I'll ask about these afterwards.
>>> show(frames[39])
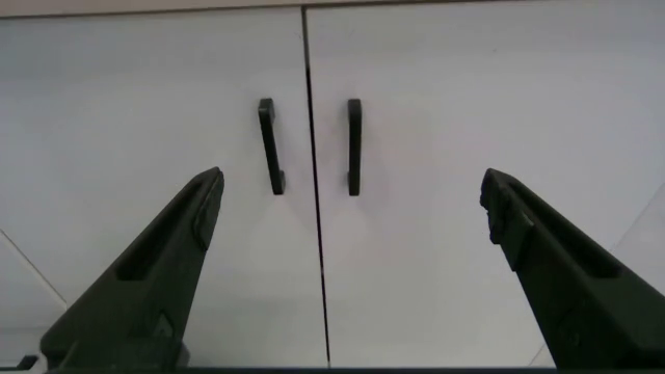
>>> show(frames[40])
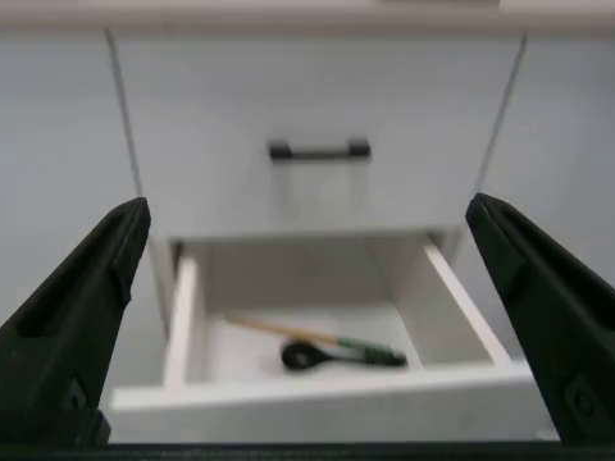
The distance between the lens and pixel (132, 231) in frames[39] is 38.5 cm.
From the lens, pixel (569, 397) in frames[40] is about 9.1 cm away.
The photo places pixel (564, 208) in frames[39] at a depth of 37.6 cm.
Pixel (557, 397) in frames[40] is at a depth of 9.4 cm.
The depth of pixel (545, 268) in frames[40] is 10.2 cm.
